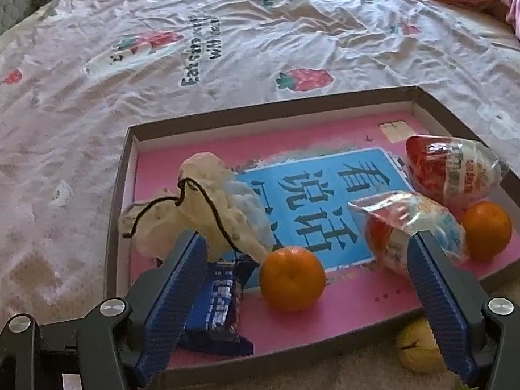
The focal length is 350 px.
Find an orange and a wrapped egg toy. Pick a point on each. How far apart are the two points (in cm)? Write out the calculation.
Orange: at (292, 277), depth ≈ 18.3 cm
Wrapped egg toy: at (402, 229), depth ≈ 19.0 cm
Gap in the image plane ≈ 6.7 cm
Depth gap = 19.0 - 18.3 = 0.7 cm
Total distance = sqrt(gap in the image plane^2 + depth gap^2) = sqrt(6.7^2 + 0.7^2) = 6.7 cm
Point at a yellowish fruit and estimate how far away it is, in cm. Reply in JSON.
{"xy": [416, 345], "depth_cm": 15.6}
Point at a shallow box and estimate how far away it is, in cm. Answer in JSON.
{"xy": [260, 110], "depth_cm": 33.1}
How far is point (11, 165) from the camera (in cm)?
26.0
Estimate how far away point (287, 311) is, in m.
0.185
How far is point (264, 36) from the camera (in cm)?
54.3
